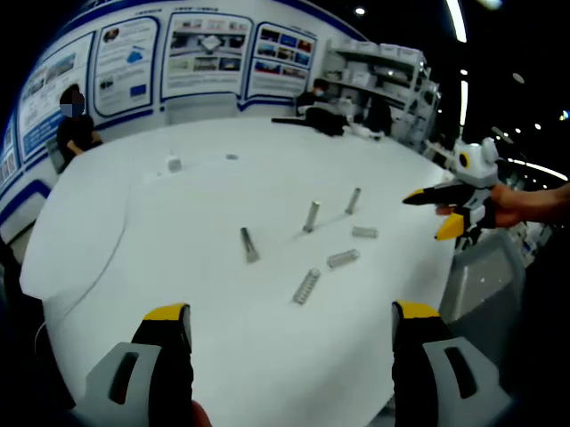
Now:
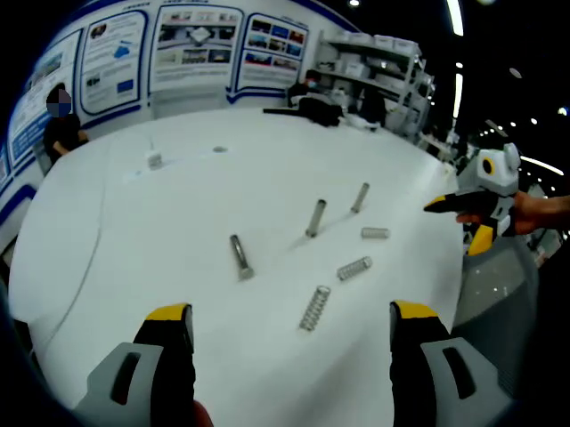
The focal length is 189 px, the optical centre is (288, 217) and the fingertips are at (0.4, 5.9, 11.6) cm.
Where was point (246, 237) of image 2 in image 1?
[253, 230]
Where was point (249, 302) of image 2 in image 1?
[254, 280]
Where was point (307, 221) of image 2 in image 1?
[304, 220]
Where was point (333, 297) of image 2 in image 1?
[322, 280]
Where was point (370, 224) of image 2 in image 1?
[360, 224]
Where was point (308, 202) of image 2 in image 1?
[305, 204]
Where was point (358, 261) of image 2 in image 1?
[347, 252]
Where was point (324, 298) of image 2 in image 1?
[314, 279]
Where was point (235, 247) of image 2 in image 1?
[244, 237]
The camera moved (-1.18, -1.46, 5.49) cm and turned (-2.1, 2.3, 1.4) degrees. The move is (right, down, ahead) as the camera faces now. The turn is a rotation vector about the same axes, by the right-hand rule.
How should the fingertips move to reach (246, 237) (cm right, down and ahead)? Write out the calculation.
In image 1: (253, 230)
Lens distortion: small
Corrected for the turn = (253, 230) rotated by (2.1, -2.3, -1.4) degrees = (245, 224)
Disparity in y = 224 − 237 = -13 px
Pixels from centre = 224 − 217 = 7 px
Depth = (focal length × move down − pixels from centre × move ahead) ÷ disparity = (189 × (-1.46) − 7 × 5.49) ÷ (-13) = (-275.94 − 38.43) ÷ (-13) = -314.37 ÷ (-13) = 24.2 cm
Right of the camera = (x − centre x) × depth ÷ focal length = (246 − 288) × 24.2 ÷ 189 = -5.4 cm
Down from the camera = (y − centre y) × depth ÷ focal length = (237 − 217) × 24.2 ÷ 189 = 2.6 cm
From the fingertips = (right, down, depth) − fingertips = (-5.4, 2.6, 24.2) − (0.4, 5.9, 11.6) = (-5.8, -3.3, 12.6) cm
Between the fingers? no
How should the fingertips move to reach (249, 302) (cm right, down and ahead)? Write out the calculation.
In image 1: (254, 280)
Lens distortion: too large to triangulate
Depth ≈ 17.7 cm
Right of the camera ≈ -4.0 cm
Down from the camera ≈ 8.7 cm
From the fingertips = (right, down, depth) − fingertips = (-4.0, 8.7, 17.7) − (0.4, 5.9, 11.6) = (-4.4, 2.8, 6.1) cm
Between the fingers? no
